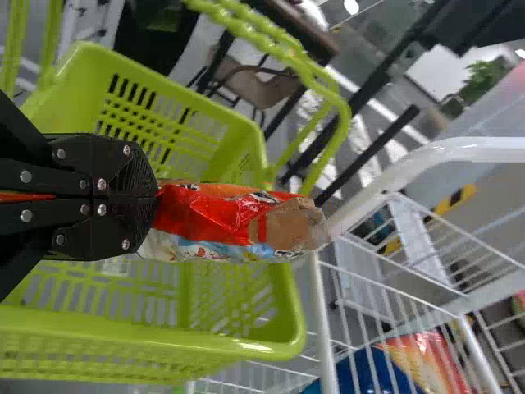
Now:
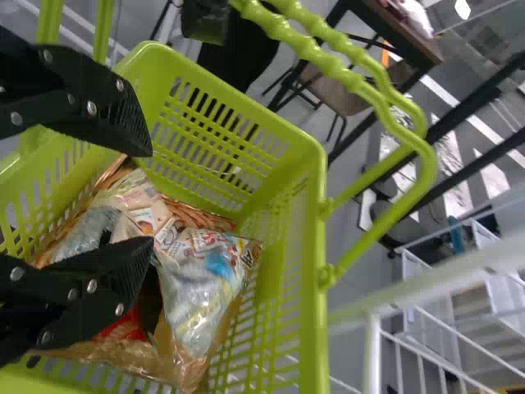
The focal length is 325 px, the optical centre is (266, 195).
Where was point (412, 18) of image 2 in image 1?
[308, 14]
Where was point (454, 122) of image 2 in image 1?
[357, 105]
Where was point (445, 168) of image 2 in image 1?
[357, 149]
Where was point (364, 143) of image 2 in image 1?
[283, 130]
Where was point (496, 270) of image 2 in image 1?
[389, 191]
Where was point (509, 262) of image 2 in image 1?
[396, 183]
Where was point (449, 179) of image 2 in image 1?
[360, 157]
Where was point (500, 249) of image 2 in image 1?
[389, 176]
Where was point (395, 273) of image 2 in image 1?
[328, 248]
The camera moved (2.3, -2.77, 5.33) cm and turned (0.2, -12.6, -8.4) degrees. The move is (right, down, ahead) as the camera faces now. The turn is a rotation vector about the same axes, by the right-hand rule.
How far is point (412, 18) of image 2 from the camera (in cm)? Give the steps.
In image 1: (308, 14)
Lens distortion: small
Corrected for the turn = (308, 14) rotated by (-0.2, 12.6, 8.4) degrees = (412, 18)
Parallax in x = 412 - 412 = 0 px, too small to triangulate
Depth: about 98.4 cm
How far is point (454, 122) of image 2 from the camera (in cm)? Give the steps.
In image 1: (357, 105)
Lens distortion: small
Corrected for the turn = (357, 105) rotated by (-0.2, 12.6, 8.4) degrees = (454, 119)
Parallax in y = 119 - 122 = -3 px, too small to triangulate
Depth: about 161.8 cm
